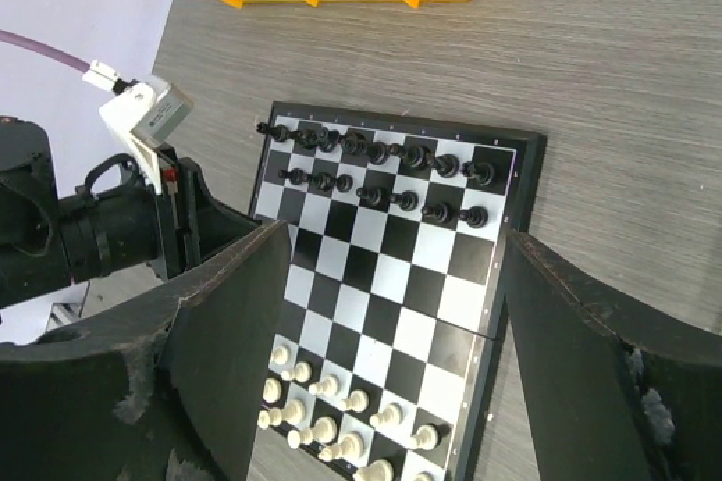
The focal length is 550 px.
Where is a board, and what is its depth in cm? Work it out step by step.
Pixel: (394, 310)
Edge pixels: (335, 470), (409, 119)
Size in the image = √((409 - 335)² + (470 - 119)²) = 359 px
Actual size ≈ 27.8 cm
Distance from the camera = focal length · actual size / size in the image = 550 · 27.8 / 359 = 42.6 cm
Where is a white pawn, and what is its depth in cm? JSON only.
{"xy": [391, 417], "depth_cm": 39.1}
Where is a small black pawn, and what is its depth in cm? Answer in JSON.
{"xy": [475, 217], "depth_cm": 37.4}
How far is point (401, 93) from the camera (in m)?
0.457
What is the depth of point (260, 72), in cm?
57.3
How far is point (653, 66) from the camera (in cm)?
34.0
